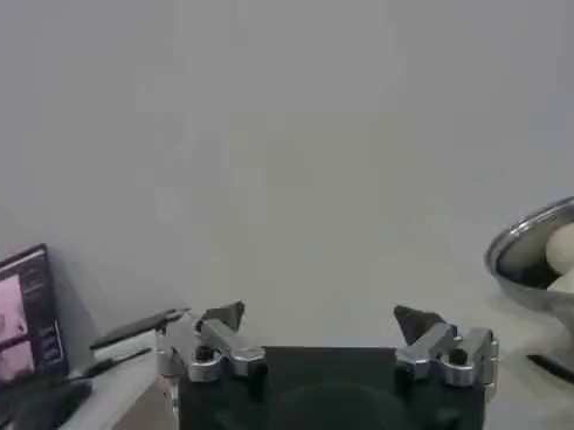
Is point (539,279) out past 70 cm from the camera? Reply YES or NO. NO
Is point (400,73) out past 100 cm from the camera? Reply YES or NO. NO
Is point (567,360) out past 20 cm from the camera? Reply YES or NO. YES
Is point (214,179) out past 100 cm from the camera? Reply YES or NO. NO
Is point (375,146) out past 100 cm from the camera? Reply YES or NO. NO
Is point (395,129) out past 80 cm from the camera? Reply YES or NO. NO
